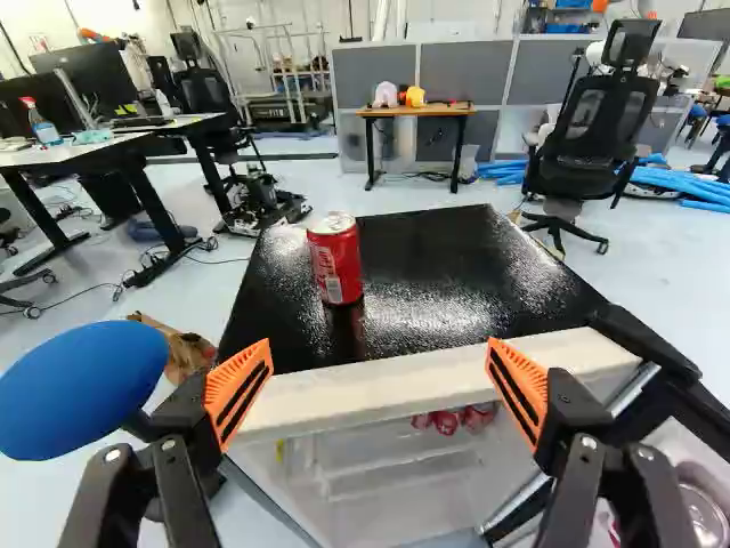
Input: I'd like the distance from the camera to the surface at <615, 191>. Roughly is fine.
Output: ~1.62 m
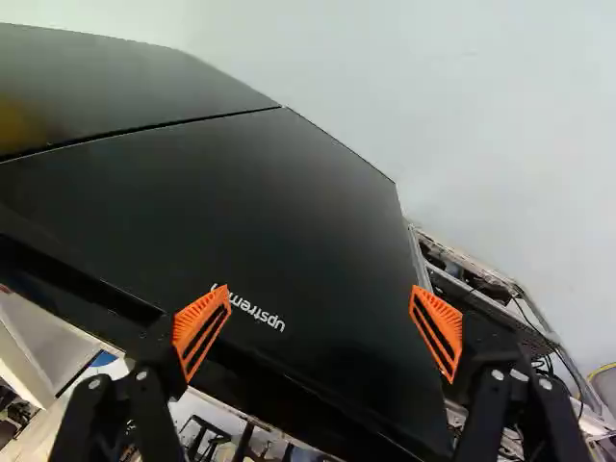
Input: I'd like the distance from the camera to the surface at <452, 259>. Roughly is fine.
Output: ~0.86 m
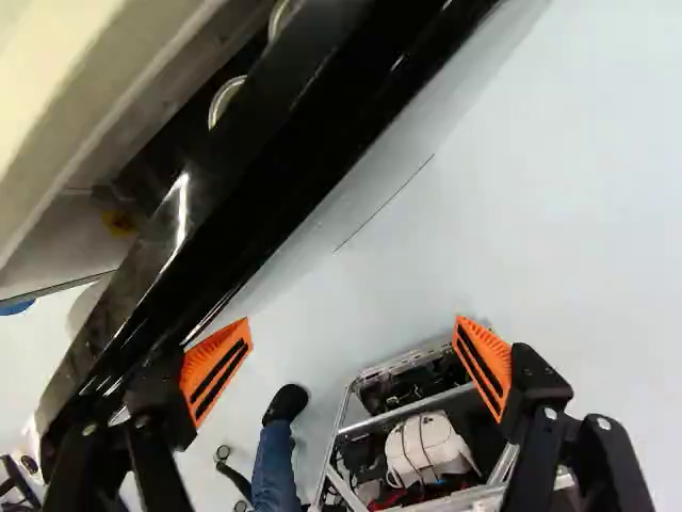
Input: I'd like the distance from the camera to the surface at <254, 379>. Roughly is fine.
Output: ~1.13 m
